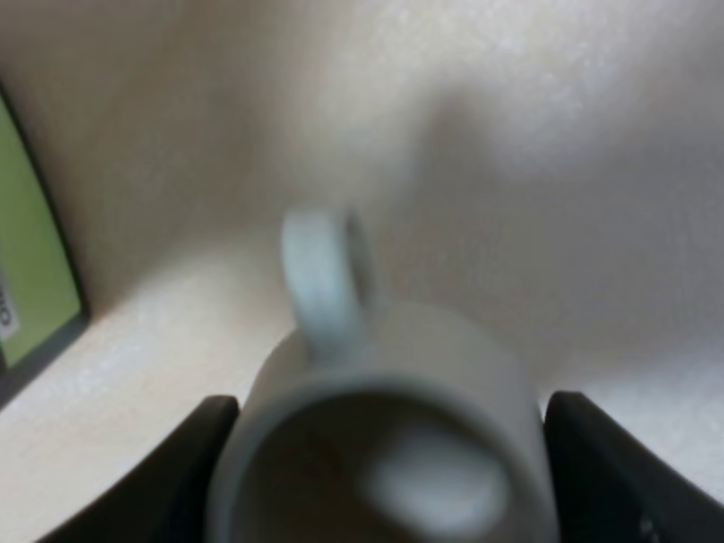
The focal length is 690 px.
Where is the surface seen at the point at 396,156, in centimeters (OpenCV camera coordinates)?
(0.7, -2.4, 14.5)

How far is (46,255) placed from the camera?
0.132 m

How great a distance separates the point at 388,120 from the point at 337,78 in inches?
0.53

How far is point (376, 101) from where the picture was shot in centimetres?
14.2

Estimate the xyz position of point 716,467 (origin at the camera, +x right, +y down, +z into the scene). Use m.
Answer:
(0.084, 0.047, 0.165)

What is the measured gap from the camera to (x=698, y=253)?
0.500 ft

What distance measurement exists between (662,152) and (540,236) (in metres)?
0.031

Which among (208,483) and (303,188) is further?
(303,188)

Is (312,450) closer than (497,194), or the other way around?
(312,450)

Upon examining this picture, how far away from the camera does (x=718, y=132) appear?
0.480 ft

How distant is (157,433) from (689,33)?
0.469ft

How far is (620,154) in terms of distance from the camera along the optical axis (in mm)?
147

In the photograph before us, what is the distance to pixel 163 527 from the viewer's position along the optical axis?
3.10 inches

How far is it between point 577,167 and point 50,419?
0.422ft

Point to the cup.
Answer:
[385, 385]

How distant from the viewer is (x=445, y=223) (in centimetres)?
14.9

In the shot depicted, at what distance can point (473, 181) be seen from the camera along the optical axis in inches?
5.79
